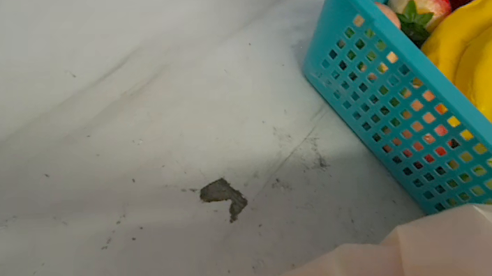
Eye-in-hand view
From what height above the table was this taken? 0.261 meters
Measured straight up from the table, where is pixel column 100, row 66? 0.000 meters
